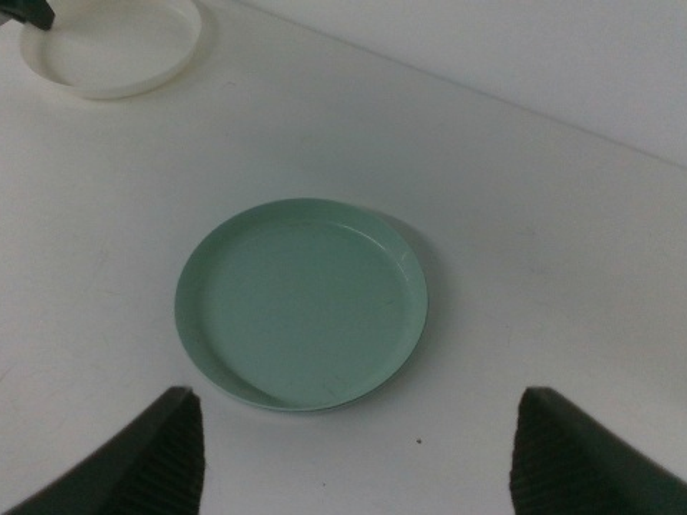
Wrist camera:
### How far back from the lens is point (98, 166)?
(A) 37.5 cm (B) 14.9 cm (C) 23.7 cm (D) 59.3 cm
D

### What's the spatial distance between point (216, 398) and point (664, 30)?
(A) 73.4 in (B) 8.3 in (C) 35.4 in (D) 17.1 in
D

